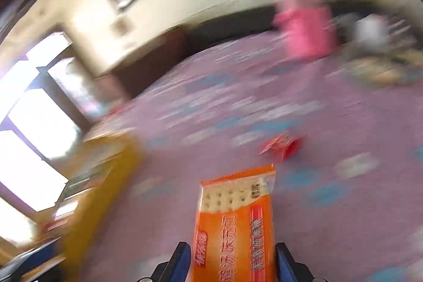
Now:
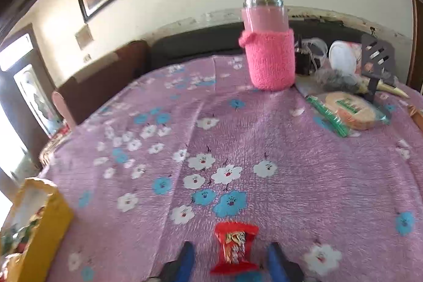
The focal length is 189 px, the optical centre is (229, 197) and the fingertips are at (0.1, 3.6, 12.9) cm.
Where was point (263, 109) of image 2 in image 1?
[303, 73]
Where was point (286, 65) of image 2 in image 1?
[324, 36]
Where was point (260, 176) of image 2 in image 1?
[302, 116]
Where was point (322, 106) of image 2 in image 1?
[356, 69]
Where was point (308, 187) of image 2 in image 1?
[343, 124]
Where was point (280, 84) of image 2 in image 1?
[318, 52]
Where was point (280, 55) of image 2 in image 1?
[319, 28]
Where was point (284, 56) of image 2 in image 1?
[323, 29]
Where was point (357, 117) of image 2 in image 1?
[387, 77]
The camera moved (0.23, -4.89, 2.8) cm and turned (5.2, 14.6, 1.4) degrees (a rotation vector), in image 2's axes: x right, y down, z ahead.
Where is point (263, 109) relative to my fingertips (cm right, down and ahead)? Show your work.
In image 1: (303, 73)
Lens distortion: too large to triangulate
Estimated depth ~ 21.8 cm
Right of the camera ~ 4.3 cm
Down from the camera ~ -11.2 cm
Offset = (right, down, depth) - fingertips = (4.3, -11.2, 21.8) - (0.1, 3.6, 12.9) = (4.2, -14.8, 8.9) cm
Between the fingers? no
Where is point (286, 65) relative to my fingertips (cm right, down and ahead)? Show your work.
In image 1: (324, 36)
Lens distortion: too large to triangulate
Estimated depth ~ 22.0 cm
Right of the camera ~ 8.5 cm
Down from the camera ~ -19.8 cm
Offset = (right, down, depth) - fingertips = (8.5, -19.8, 22.0) - (0.1, 3.6, 12.9) = (8.4, -23.4, 9.1) cm
Between the fingers? no
